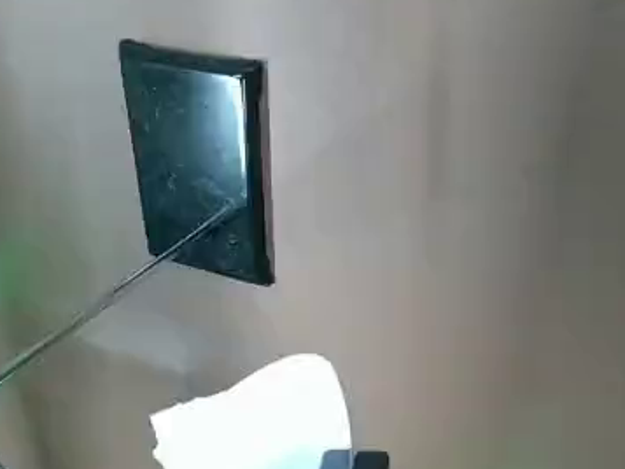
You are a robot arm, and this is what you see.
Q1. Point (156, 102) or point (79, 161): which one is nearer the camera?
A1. point (156, 102)

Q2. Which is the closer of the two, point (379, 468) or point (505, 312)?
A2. point (379, 468)

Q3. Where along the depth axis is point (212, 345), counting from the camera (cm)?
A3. approx. 72.1 centimeters

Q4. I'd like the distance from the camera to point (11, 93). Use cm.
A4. approx. 68.3 centimeters

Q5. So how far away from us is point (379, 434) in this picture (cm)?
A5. approx. 67.3 centimeters

